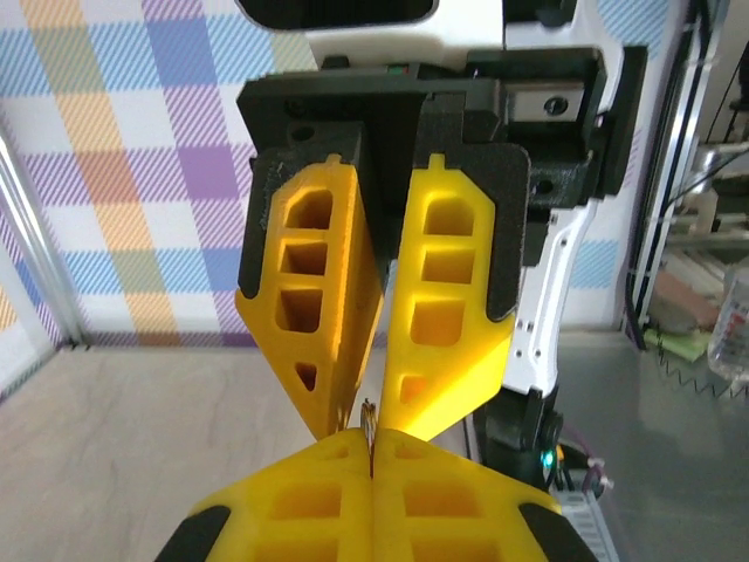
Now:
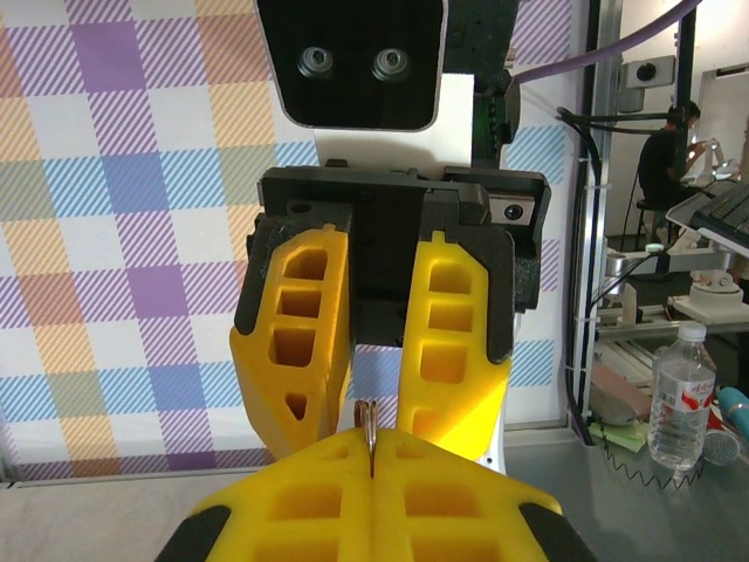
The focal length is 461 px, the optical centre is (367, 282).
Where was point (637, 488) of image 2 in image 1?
[688, 394]
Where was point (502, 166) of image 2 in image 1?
[587, 37]
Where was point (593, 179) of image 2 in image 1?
[697, 52]
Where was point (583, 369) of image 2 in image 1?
[647, 273]
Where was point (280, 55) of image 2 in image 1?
moved
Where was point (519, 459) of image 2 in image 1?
[571, 359]
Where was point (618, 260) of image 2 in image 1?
[709, 153]
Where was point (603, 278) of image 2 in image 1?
[687, 173]
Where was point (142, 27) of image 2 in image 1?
out of view
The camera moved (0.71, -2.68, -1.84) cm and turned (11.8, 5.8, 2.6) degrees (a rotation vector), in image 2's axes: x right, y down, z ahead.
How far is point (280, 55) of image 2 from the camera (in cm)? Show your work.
Match in image 1: it moved, so can't triangulate
Depth by eye ≈ 11.0 cm
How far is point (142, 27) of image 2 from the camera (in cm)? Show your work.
Match in image 1: out of view, so can't triangulate
Depth by eye ≈ 62.9 cm
